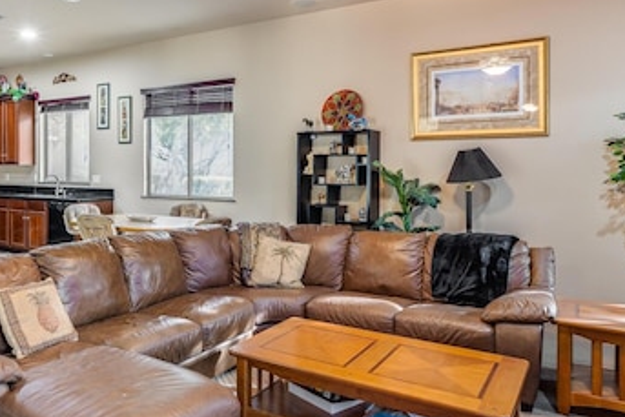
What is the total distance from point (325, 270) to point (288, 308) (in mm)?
557

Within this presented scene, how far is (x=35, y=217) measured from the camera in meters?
7.40

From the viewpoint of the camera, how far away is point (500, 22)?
500 centimetres

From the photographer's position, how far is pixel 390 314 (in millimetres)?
3689

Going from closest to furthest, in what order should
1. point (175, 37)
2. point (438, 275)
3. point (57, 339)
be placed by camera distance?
point (57, 339)
point (438, 275)
point (175, 37)

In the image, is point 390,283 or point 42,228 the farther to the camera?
point 42,228

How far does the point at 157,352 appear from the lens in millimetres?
2904

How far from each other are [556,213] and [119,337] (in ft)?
12.1

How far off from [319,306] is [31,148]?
6331 millimetres

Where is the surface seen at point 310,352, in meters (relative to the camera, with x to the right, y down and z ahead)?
(-0.02, 0.69, 2.81)

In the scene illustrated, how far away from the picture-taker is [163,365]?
238 cm

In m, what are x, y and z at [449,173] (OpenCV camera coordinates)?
(1.17, -0.32, 5.20)

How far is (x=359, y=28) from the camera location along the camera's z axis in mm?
5567

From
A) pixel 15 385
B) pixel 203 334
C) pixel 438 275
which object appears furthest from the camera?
pixel 438 275

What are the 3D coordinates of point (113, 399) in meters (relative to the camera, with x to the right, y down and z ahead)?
(-0.72, 0.69, 2.00)

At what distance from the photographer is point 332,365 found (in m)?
2.65

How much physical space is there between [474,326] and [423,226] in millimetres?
1951

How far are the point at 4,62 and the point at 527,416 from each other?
8122mm

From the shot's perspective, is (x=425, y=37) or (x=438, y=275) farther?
(x=425, y=37)

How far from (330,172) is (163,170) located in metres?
2.46

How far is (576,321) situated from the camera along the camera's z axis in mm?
3218

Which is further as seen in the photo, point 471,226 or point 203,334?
point 471,226

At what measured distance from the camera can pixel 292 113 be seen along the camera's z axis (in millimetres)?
5977
